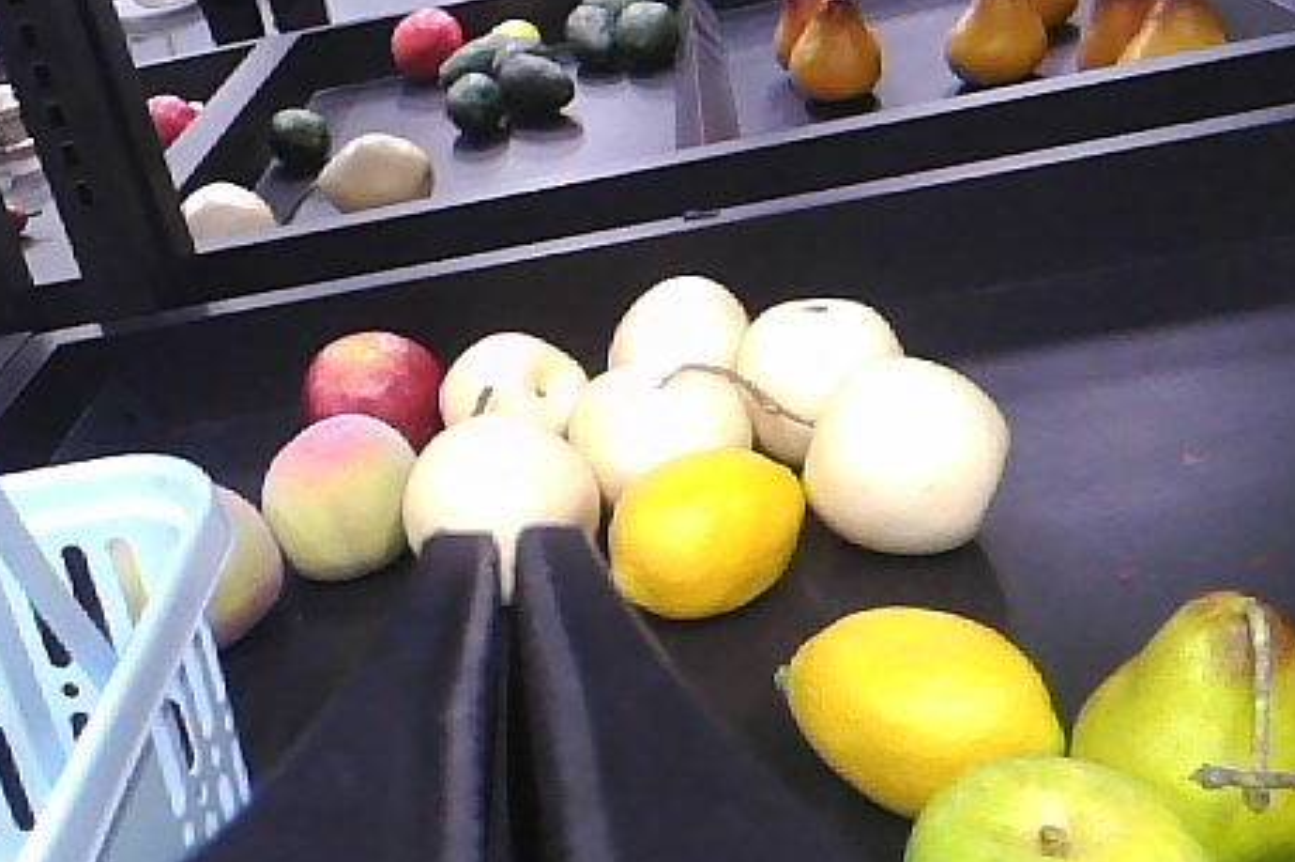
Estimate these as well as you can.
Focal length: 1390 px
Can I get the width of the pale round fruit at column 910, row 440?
7.2 cm
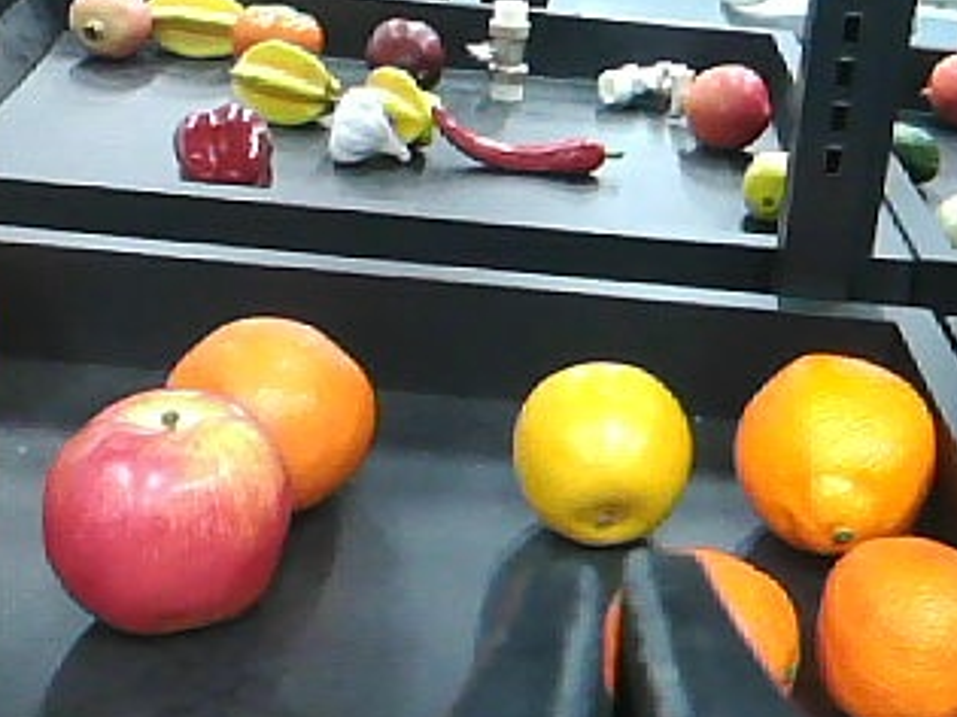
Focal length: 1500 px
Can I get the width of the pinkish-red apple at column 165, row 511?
9.1 cm
